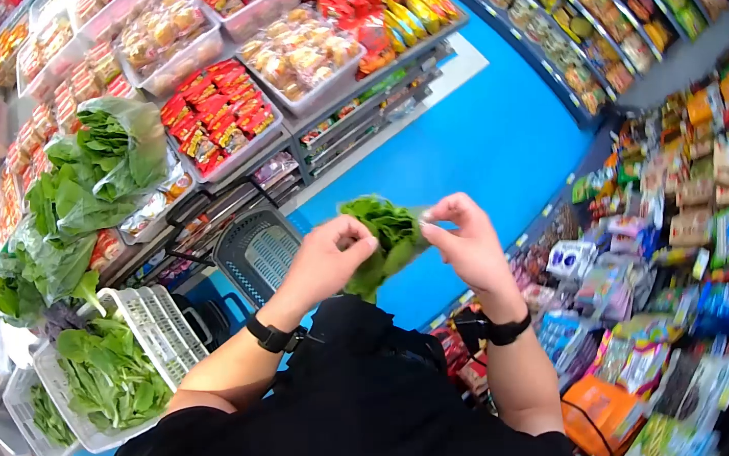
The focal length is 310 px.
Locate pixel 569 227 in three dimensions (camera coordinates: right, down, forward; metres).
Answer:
(1.214, 0.033, 1.554)

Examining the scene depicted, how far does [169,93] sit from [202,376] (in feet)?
2.595

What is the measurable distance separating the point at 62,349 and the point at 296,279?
2.916 feet

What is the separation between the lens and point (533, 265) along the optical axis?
1.452m

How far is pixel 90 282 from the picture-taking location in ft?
2.106

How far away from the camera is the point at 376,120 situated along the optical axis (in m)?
1.460

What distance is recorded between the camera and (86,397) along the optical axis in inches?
24.99

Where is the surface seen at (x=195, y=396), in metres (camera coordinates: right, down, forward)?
(-0.209, 0.231, 0.327)

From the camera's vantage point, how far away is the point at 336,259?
390 millimetres

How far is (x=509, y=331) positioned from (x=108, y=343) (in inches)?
39.47

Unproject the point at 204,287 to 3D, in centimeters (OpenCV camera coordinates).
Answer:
(-90.2, 36.3, 161.6)

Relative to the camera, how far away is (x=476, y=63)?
1836 millimetres

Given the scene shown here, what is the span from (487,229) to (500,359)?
182 mm

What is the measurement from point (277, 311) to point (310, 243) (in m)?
0.100

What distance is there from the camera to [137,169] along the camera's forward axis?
0.589 metres

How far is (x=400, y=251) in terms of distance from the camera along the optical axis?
1.564ft

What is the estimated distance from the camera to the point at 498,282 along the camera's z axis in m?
0.362

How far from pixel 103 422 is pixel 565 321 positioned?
66.32 inches
